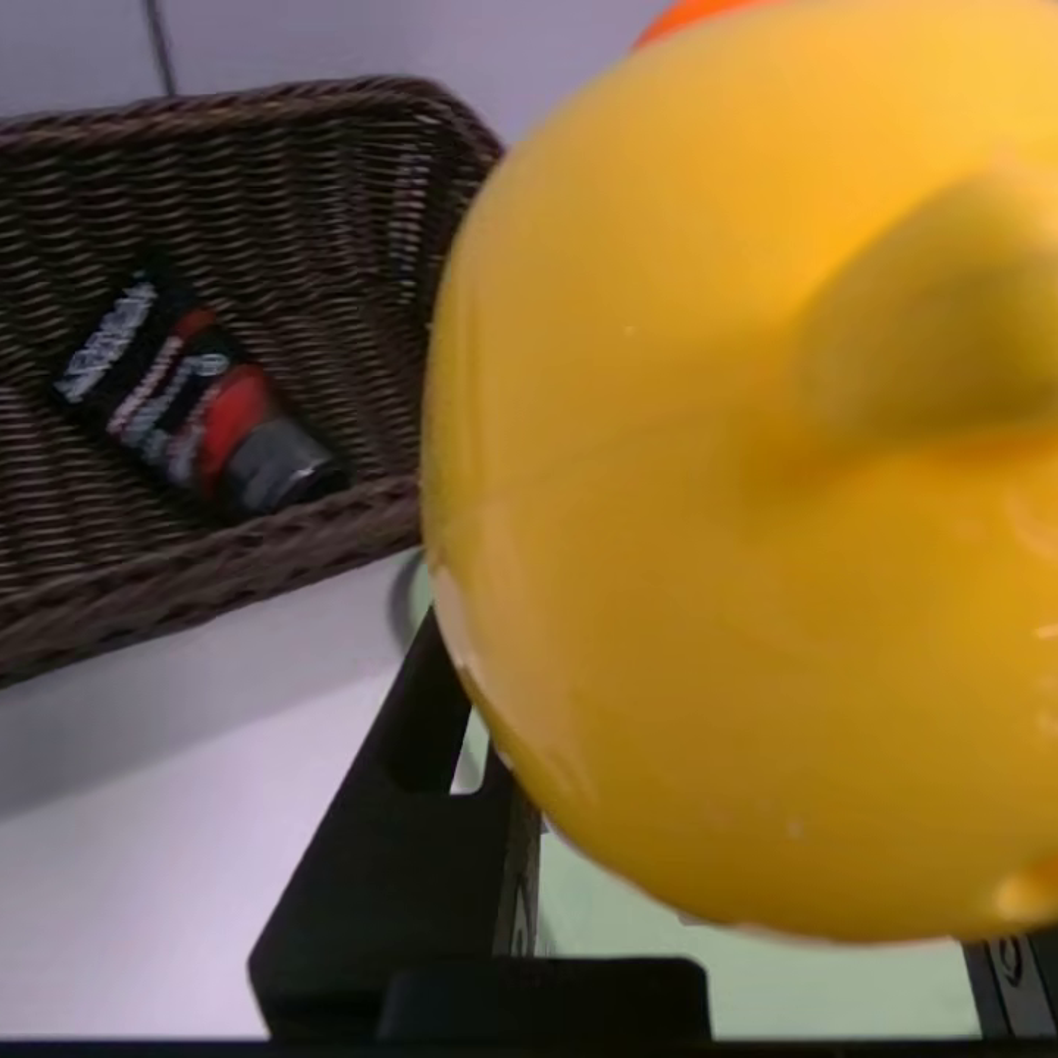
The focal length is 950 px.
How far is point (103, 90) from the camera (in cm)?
34.4
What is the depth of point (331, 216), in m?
0.41
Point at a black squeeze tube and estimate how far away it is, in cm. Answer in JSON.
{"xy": [159, 379], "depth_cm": 35.8}
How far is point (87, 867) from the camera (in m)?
0.32
